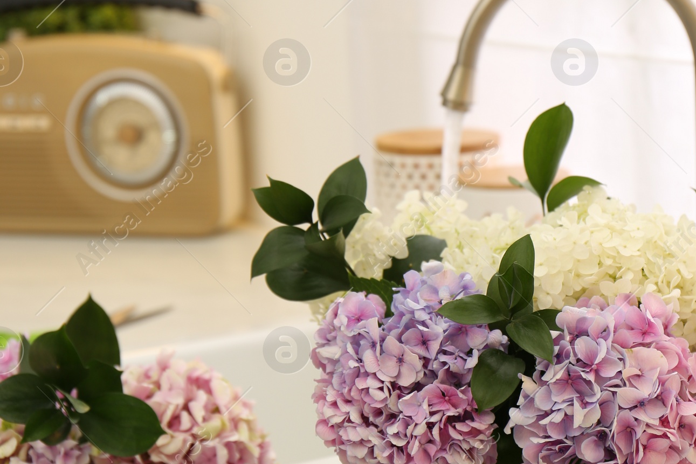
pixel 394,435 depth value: 44 inches.
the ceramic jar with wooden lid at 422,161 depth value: 78 inches.
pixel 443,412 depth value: 44 inches.
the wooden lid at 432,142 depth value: 79 inches.
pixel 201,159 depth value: 100 inches.
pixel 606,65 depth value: 84 inches.
